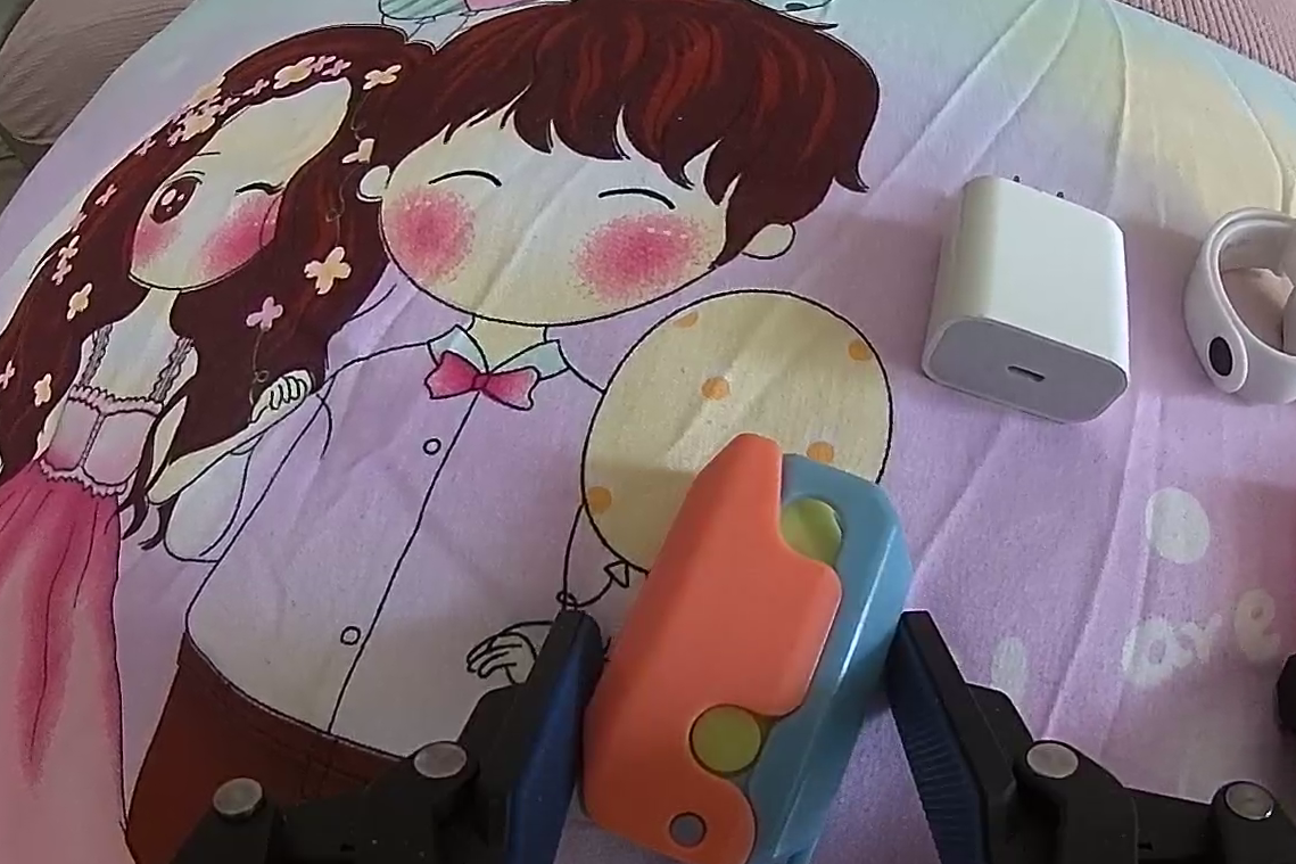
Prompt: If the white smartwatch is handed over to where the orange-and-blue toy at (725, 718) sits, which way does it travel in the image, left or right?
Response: left

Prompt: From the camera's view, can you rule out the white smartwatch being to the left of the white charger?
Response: yes

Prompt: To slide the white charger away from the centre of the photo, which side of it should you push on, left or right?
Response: left

